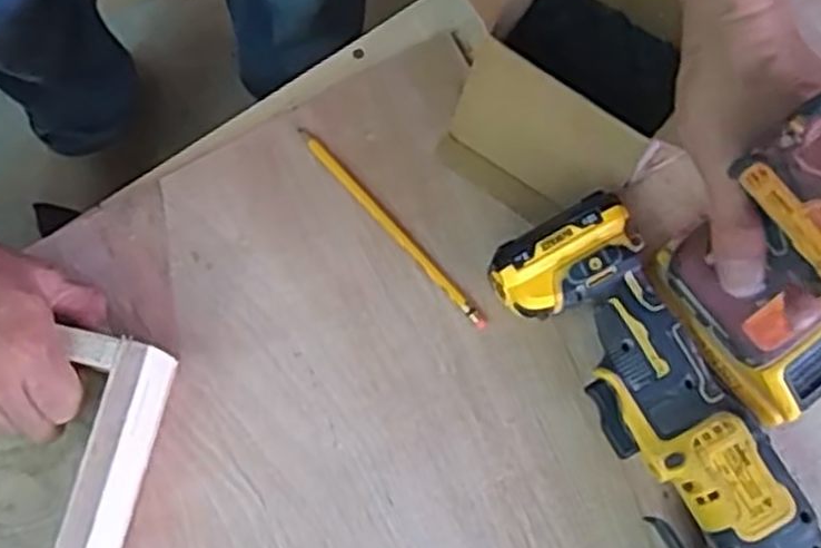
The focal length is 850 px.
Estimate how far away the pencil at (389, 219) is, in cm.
56.2
